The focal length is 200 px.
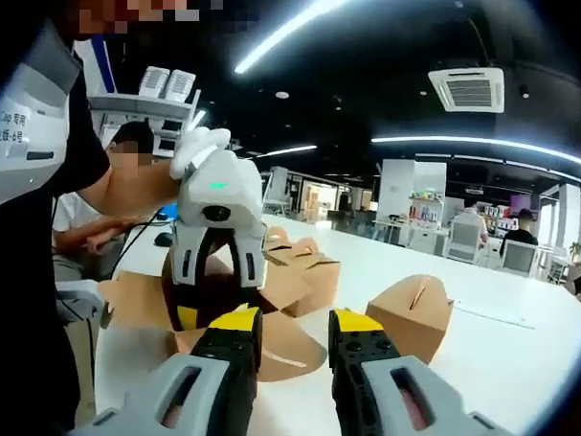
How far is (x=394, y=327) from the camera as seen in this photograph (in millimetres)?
167

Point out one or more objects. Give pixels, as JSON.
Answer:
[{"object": "open box", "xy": [272, 344]}]

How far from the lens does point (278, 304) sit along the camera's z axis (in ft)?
0.588

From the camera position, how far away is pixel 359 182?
202.68 inches

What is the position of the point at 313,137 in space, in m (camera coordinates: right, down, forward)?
(0.555, -1.967, 4.647)

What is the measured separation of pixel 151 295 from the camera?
137mm

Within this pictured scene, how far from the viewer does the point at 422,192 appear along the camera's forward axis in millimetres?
3335

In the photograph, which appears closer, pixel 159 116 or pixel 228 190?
pixel 228 190

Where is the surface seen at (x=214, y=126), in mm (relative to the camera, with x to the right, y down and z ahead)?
(-1917, -2306, 4462)

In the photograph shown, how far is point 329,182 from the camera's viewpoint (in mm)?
5232

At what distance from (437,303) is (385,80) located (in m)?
2.794

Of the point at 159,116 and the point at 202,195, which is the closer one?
the point at 202,195

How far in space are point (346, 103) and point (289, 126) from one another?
1705mm

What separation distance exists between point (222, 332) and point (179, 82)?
99.57 inches

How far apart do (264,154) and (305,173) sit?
4.193ft

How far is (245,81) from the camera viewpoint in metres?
2.614

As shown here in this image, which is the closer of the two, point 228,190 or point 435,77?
point 228,190

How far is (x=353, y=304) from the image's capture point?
0.346 meters
